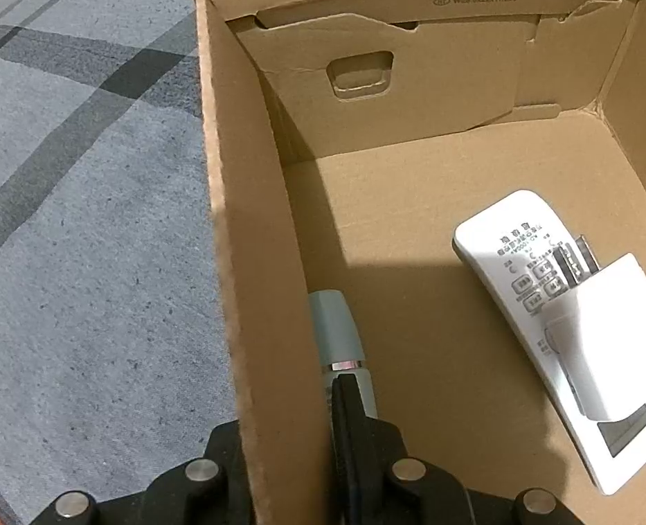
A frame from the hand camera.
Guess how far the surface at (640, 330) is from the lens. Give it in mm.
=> 122
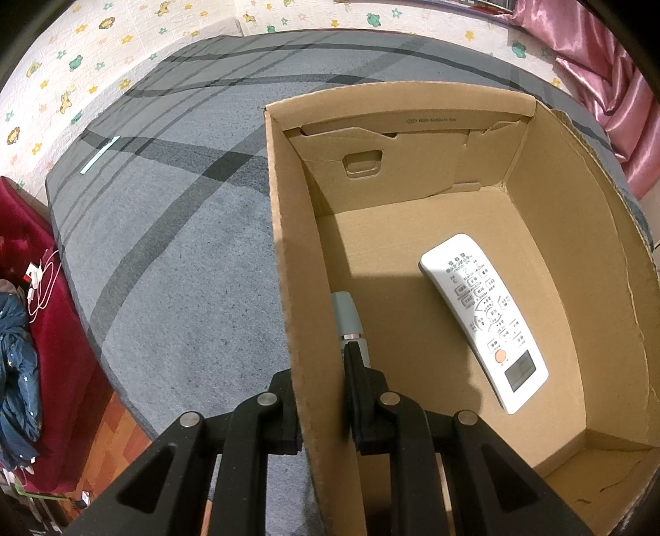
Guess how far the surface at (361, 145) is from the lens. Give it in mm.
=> 158
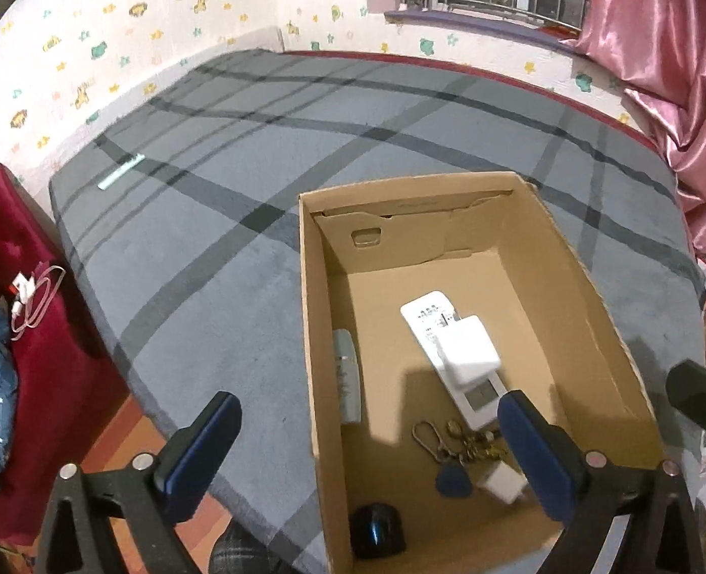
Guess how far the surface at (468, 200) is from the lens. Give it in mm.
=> 292
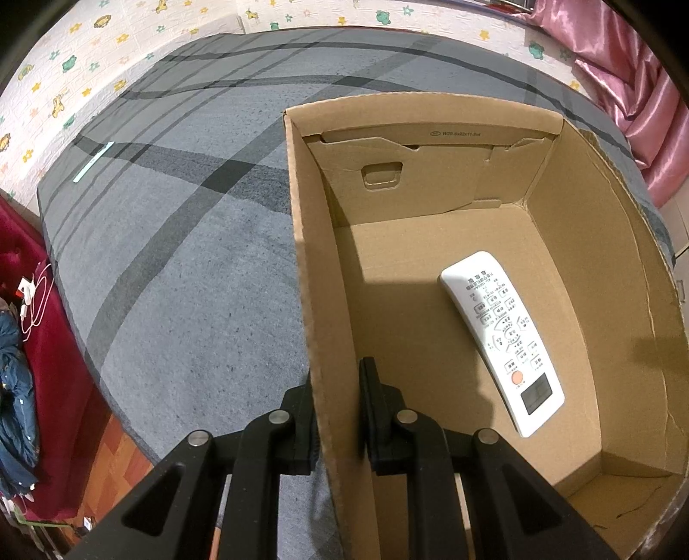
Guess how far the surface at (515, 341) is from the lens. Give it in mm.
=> 150
